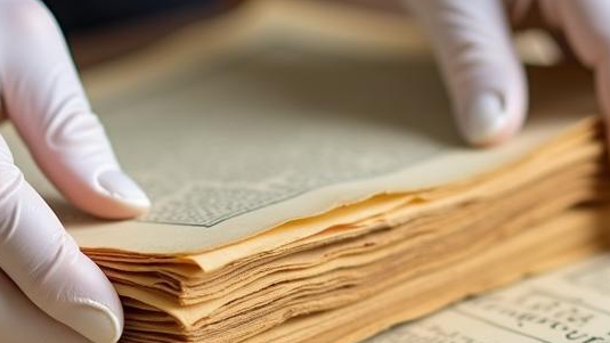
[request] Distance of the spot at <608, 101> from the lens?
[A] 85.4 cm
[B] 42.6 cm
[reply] A
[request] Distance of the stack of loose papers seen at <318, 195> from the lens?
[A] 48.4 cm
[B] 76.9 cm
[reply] B
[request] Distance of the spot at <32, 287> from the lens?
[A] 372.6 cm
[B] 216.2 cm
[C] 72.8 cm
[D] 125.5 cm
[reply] C
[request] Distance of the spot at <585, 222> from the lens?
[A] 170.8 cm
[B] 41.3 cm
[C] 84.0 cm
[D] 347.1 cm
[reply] C
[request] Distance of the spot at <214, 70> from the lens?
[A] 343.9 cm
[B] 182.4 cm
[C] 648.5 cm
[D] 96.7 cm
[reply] D
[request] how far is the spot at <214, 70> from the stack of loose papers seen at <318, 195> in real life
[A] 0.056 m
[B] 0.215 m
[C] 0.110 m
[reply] B
